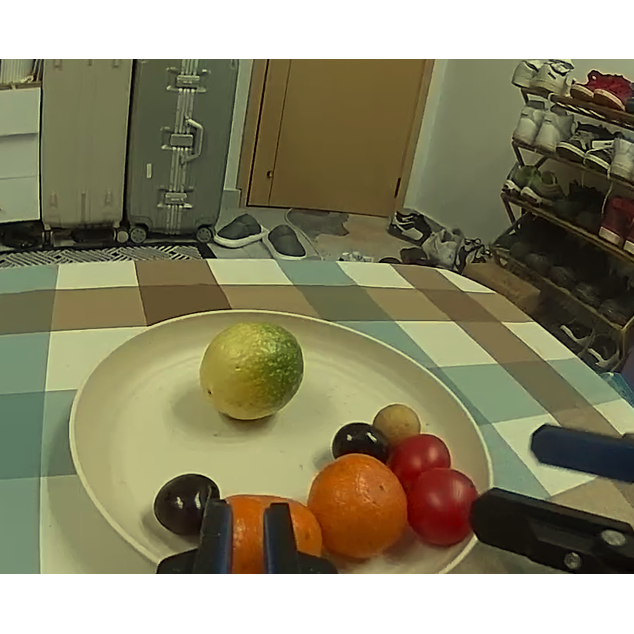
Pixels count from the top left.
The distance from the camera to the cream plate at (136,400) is 0.23m.
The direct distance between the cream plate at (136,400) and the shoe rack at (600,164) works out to 1.55m.
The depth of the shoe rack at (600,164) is 1.28m.
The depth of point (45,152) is 1.36m.
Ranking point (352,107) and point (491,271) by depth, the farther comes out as point (352,107).
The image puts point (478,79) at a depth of 2.08m.
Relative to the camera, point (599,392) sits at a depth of 0.38m.
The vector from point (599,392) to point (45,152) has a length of 1.62m.
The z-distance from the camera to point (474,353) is 0.38m.
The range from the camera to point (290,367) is 0.23m.
